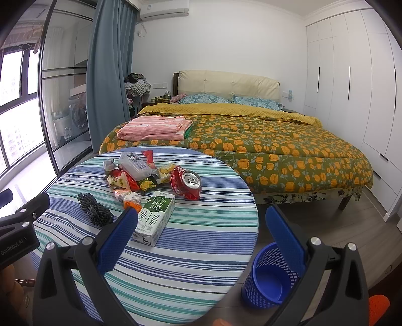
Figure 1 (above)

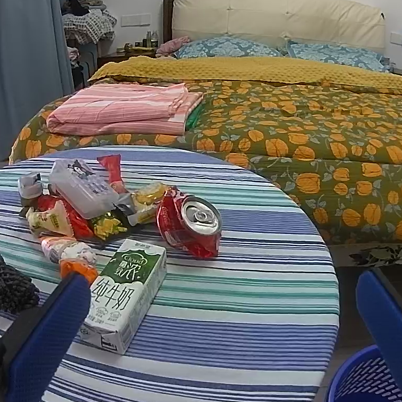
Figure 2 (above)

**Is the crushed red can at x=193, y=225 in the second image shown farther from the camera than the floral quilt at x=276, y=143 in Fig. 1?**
no

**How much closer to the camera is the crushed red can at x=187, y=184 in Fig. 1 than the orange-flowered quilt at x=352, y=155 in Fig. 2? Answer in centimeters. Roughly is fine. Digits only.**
32

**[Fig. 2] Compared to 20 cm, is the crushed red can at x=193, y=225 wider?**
no

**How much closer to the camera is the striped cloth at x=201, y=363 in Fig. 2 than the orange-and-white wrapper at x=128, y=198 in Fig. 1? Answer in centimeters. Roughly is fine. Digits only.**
7

